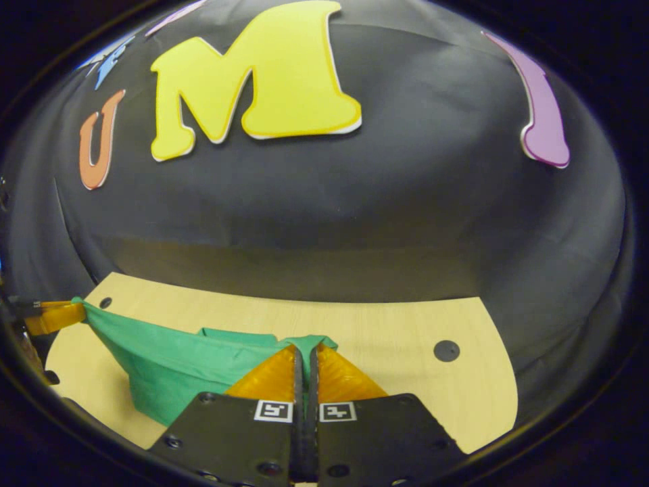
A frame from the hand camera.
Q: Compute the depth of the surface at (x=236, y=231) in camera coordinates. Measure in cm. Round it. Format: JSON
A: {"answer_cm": 32}
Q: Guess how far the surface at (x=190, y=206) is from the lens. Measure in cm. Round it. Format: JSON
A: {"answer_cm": 30}
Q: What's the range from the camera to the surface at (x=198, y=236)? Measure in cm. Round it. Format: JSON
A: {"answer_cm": 33}
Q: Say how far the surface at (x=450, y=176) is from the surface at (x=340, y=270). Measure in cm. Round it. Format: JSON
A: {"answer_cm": 24}
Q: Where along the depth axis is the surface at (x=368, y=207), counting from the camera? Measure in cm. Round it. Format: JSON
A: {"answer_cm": 27}
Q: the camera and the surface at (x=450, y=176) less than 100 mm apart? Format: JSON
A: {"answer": false}
